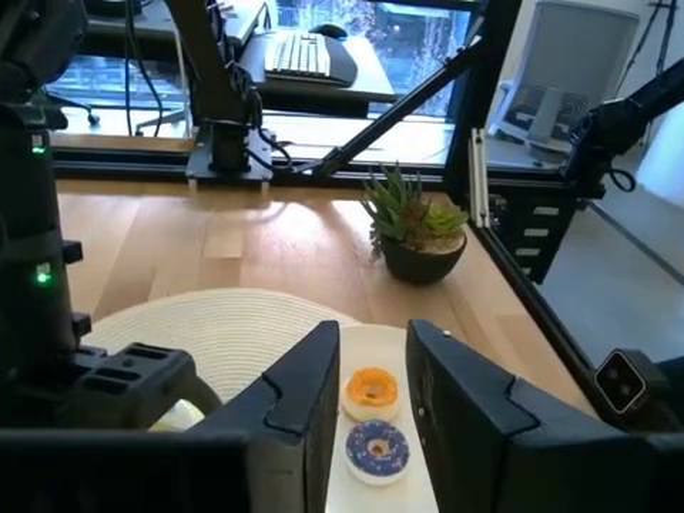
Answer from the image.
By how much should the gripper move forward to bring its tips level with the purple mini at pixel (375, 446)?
18.8 centimeters.
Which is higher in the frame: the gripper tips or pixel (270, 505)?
The gripper tips.
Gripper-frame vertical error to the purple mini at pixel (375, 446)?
Down 19.9 centimeters.
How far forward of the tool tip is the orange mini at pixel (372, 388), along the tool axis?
23.8 centimeters.
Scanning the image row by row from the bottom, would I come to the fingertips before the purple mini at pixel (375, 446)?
No.
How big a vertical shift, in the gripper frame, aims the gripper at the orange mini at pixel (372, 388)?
Down 18.1 centimeters.
